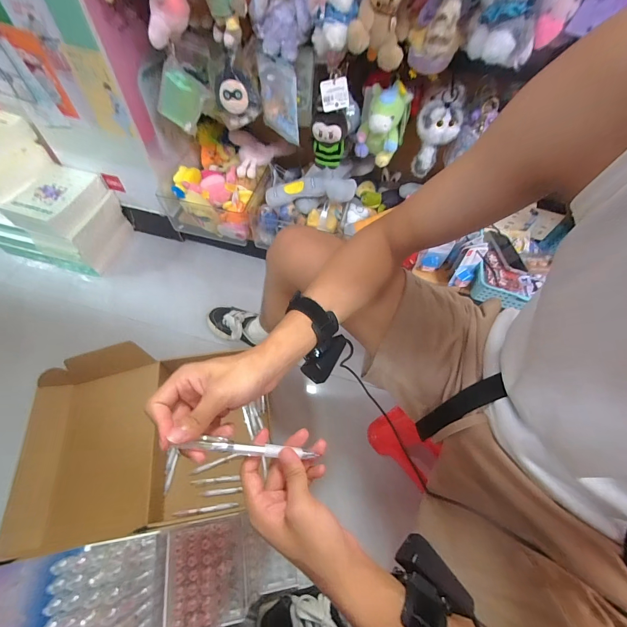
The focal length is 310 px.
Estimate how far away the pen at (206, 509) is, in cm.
69.1
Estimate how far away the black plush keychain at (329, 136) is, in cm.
72.8
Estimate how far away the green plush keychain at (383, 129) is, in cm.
70.7
